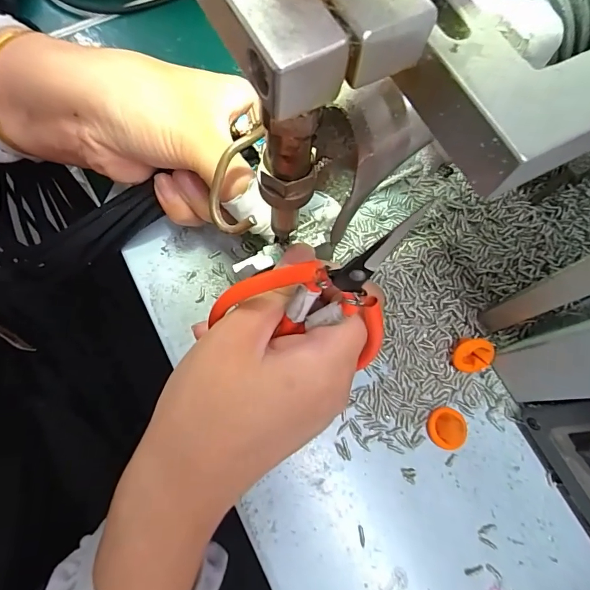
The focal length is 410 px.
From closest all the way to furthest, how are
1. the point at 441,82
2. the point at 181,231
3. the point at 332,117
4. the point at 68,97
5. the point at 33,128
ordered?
1. the point at 441,82
2. the point at 332,117
3. the point at 68,97
4. the point at 33,128
5. the point at 181,231

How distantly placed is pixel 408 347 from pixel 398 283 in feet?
0.117

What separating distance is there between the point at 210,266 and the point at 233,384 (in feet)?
0.327

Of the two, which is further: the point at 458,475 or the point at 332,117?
the point at 458,475

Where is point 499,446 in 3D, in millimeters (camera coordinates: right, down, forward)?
(104, 77, 208)

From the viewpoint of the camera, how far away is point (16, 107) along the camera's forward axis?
0.185m

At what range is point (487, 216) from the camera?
24.2 centimetres

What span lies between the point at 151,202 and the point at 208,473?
131mm

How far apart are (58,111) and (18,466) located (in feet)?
0.769

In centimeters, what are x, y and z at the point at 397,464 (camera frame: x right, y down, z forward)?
(5.1, 8.4, 20.2)

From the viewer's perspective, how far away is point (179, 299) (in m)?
0.221

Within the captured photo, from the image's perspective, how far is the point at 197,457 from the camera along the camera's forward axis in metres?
0.144

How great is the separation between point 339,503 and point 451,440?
0.063 metres

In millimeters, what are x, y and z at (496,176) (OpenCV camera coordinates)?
(39, -23, 78)

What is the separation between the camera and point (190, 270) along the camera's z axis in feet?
0.742

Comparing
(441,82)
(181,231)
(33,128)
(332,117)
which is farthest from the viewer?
(181,231)

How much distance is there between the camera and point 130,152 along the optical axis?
0.178 meters

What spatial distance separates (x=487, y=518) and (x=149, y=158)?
0.758 feet

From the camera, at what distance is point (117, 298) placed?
1.368 ft

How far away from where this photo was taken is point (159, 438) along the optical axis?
0.488 feet

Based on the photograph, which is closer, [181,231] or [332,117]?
[332,117]

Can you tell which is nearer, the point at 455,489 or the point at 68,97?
the point at 68,97

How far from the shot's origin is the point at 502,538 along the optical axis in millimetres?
195
